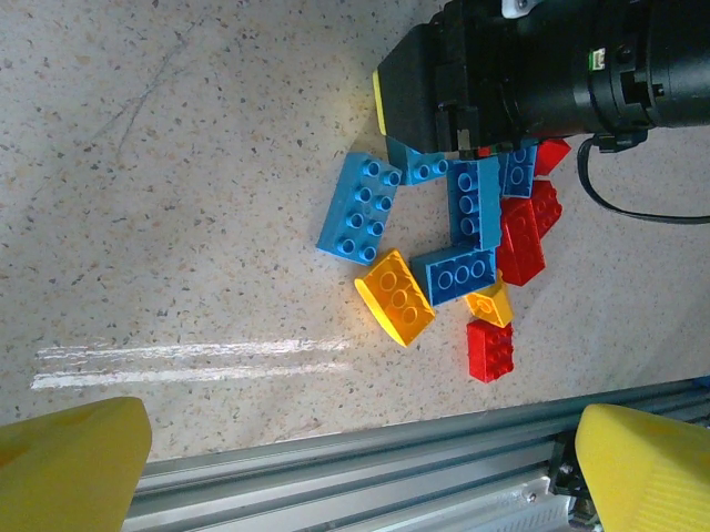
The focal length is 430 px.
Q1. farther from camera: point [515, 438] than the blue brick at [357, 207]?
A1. Yep.

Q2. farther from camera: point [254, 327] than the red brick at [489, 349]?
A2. Nope.

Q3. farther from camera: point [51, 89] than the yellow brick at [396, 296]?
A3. Nope.

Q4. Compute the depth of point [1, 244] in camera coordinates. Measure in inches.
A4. Approx. 7.5 inches.

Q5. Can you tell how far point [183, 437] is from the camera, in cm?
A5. Approx. 25.0 centimeters.

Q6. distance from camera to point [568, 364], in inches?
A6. Approx. 17.5 inches.

